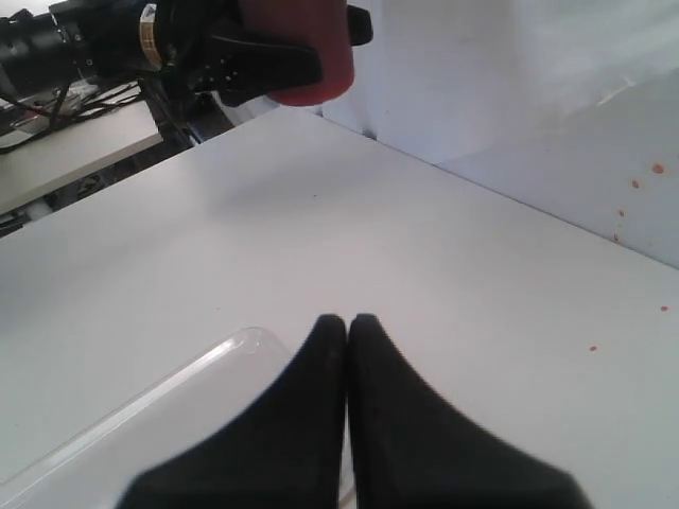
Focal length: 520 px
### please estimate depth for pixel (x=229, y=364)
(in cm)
42.8 centimeters

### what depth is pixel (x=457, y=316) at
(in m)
0.389 meters

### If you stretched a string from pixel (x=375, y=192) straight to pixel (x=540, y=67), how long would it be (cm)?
27.1 centimeters

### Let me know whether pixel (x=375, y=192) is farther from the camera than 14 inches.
Yes

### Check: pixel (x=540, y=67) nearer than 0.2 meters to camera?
No

